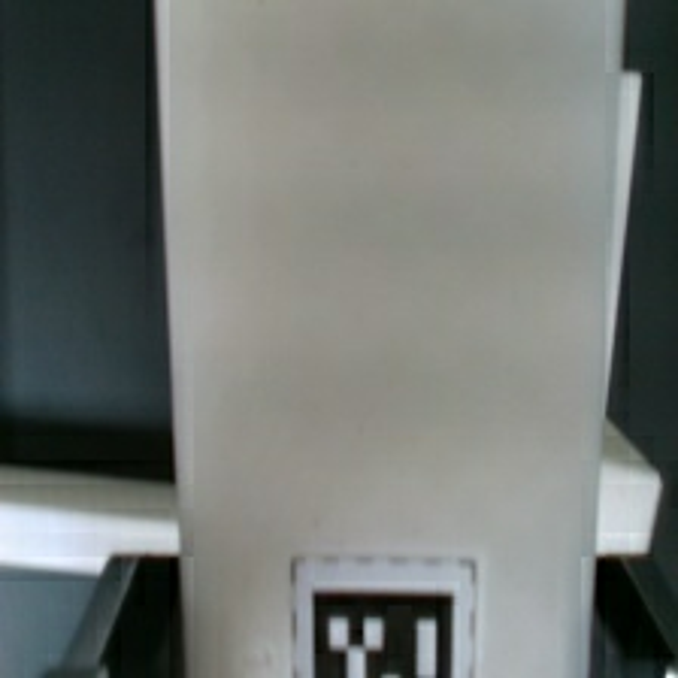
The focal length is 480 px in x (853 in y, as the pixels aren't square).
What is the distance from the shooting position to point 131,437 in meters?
0.289

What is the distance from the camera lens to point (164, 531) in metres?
0.265

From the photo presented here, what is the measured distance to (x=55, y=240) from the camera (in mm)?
274

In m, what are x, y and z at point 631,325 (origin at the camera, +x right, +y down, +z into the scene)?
(0.170, -0.003, 0.285)

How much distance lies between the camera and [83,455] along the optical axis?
0.289 m

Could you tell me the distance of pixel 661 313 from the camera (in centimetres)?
28.4

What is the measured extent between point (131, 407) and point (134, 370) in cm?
1.3

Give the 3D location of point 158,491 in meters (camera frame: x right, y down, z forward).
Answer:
(-0.110, 0.053, 0.285)

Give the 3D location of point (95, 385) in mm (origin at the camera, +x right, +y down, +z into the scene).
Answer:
(-147, 17, 285)

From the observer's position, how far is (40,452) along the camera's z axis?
11.33 inches

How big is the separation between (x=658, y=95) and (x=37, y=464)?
38.1cm

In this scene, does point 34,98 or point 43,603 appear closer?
point 34,98

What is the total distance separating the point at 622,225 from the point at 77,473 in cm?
30.8

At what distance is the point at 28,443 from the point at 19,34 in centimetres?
13.2

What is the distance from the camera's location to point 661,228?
0.278m

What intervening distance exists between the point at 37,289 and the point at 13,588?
0.356 feet

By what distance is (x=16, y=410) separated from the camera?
11.19 inches

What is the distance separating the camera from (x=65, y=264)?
27.6 centimetres

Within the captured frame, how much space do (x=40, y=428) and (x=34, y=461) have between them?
0.042 feet
